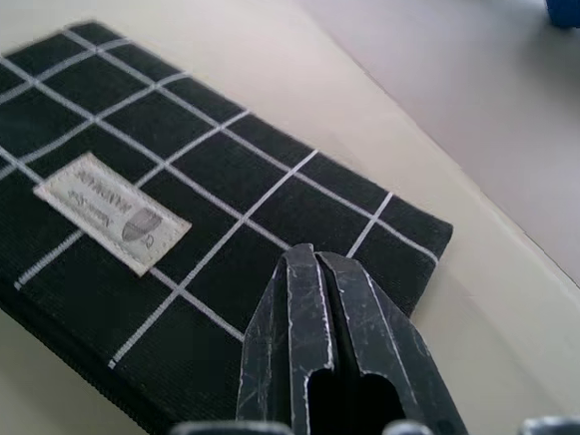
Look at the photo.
How far does the surface at (4, 388) sit from the surface at (277, 46)?
About 0.200 m, straight-line.

What's the camera's distance to the surface at (277, 46)?
Estimated at 0.225 m.

Find out if the surface at (304, 74) is farther than 0.11 m from the camera
(Y/N)
Y

Compute the depth of the surface at (54, 172) in camera coordinates.
0.144 m, roughly.

i need the depth for the surface at (159, 147)
0.160 m or so.

Under 0.099 m from the camera, the surface at (276, 362)? (Y/N)
Y

